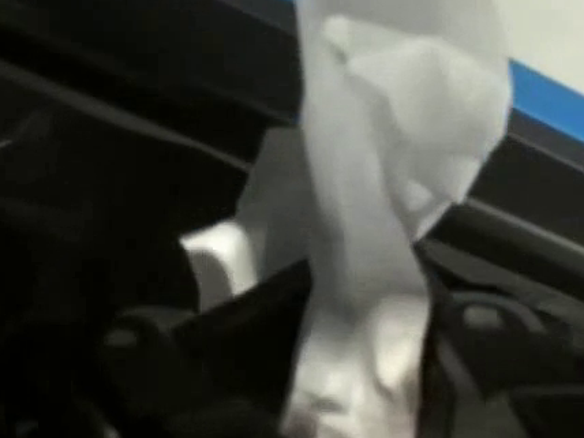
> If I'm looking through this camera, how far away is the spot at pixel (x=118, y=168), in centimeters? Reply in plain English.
Relative to the camera, the spot at pixel (x=118, y=168) sits at a depth of 58.4 centimeters.
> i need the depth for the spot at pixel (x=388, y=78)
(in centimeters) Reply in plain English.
The distance between the lens and the spot at pixel (x=388, y=78) is 13.9 centimeters.
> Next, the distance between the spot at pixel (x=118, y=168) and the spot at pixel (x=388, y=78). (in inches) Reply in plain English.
The spot at pixel (x=118, y=168) and the spot at pixel (x=388, y=78) are 18.1 inches apart.
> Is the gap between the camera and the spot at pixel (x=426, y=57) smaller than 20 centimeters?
Yes.
